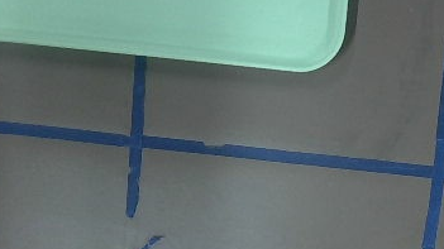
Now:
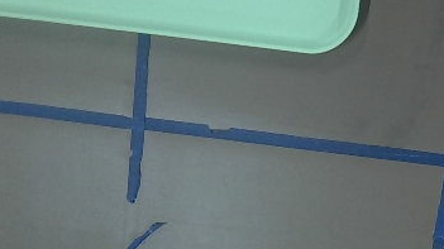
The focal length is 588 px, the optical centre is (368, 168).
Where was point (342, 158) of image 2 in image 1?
[332, 172]
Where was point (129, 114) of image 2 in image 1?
[127, 133]
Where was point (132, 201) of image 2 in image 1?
[130, 216]
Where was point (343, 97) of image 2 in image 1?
[332, 113]
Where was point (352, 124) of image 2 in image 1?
[341, 139]
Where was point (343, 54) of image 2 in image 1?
[332, 72]
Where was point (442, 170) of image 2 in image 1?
[429, 181]
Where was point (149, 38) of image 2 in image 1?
[145, 59]
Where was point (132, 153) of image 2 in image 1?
[130, 170]
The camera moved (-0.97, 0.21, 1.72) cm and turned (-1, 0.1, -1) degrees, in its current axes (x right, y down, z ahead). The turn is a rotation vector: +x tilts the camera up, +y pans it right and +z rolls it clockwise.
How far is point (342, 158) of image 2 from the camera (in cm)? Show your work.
Same point in image 1: (332, 172)
Lens distortion: small
Without the rotation = (332, 172) rotated by (1, -0.1, 1) degrees = (331, 161)
Shift in x = 331 - 342 = -11 px
Pixels from centre = 331 - 368 = -37 px
Depth = (focal length × move right - pixels from centre × move ahead) / shift = (588 × (-0.97) - (-37) × 1.72) / (-11) = (-570.36 - (-63.64)) / (-11) = -506.72 / (-11) = 46.1 cm
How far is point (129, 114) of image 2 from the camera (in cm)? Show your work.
Same point in image 1: (127, 133)
Lens distortion: small
Without the rotation = (127, 133) rotated by (1, -0.1, 1) degrees = (126, 118)
Shift in y = 118 - 114 = 4 px, too small to triangulate
Estimated depth ≈ 45.1 cm
